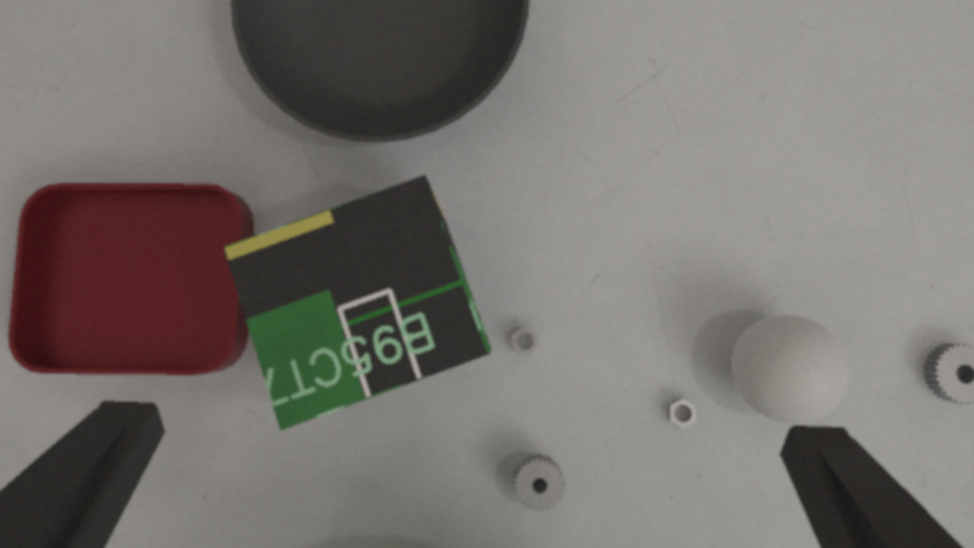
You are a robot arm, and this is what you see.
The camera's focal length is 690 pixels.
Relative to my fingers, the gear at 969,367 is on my right.
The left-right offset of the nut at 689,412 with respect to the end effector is 10 centimeters to the right.
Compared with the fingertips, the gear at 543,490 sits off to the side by 3 centimeters to the right.
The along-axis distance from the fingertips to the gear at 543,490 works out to 15 centimeters.
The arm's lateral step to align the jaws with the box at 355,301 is 5 centimeters to the left.
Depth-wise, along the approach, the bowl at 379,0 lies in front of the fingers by 32 centimeters.
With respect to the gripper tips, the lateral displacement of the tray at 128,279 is 19 centimeters to the left.
